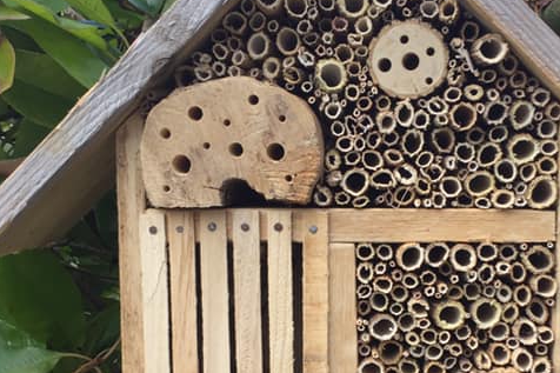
1. Estimate depth: the insect hotel. Answer in cm. Format: JSON
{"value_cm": 68.7}
2. What depth does the camera see the weathered wood plank at pixel (145, 68) at in cm? Format: JSON
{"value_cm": 65.6}
3. Find the real distance, not the image one, between the spot at pixel (137, 345) and the insect hotel at pixel (351, 305). Answer in cm. Format: JSON
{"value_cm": 12.9}
